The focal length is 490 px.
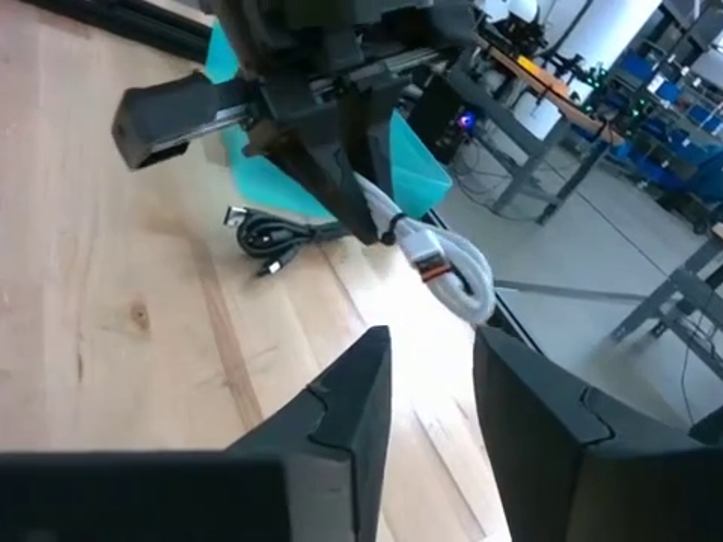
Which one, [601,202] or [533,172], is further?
[601,202]

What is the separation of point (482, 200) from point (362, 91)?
317.7 centimetres

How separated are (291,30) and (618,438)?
0.664ft

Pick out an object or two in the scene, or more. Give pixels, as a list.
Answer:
- thin black cable (270,232)

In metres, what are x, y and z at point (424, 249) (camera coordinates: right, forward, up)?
(0.026, 0.200, 0.009)

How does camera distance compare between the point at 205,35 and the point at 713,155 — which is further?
the point at 713,155

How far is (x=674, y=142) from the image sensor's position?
4.49 m

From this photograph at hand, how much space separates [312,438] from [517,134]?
3.40 meters

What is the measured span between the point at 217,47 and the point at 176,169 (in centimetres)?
16.5

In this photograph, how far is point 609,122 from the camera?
302.7cm

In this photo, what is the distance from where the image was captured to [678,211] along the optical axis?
14.994ft

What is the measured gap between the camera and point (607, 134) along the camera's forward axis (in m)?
3.01

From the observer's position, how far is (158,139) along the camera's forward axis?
182 millimetres

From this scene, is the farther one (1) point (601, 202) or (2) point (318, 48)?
(1) point (601, 202)

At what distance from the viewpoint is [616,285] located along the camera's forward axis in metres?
3.31

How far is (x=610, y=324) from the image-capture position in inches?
109.44

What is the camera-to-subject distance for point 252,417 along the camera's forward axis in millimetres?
241

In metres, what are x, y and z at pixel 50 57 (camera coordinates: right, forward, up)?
(-0.243, 0.397, 0.167)
